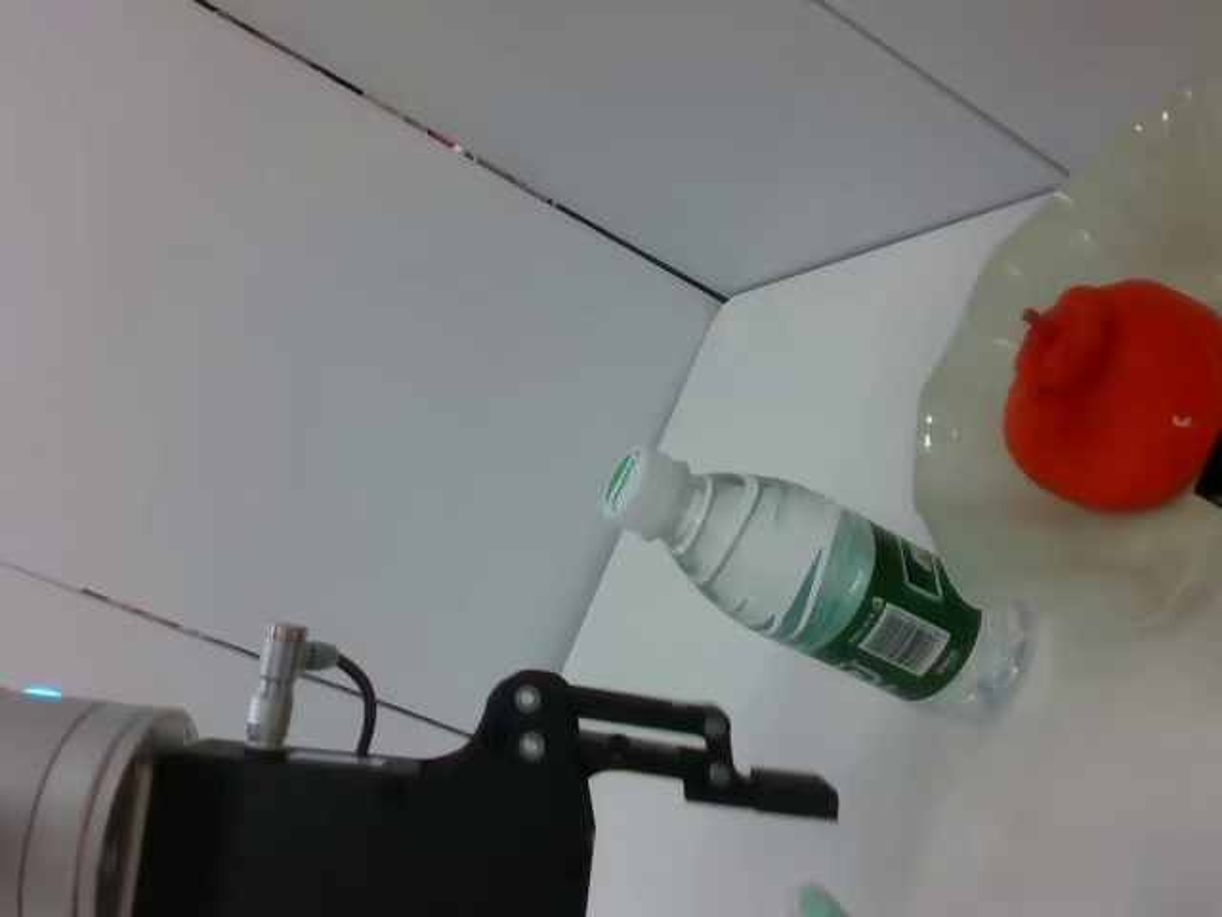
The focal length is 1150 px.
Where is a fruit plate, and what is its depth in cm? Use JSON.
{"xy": [1138, 214], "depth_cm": 47.4}
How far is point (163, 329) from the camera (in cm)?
81.5
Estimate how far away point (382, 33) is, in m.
0.75
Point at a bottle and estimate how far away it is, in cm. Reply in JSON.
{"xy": [799, 568], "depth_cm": 43.2}
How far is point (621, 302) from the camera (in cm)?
93.1
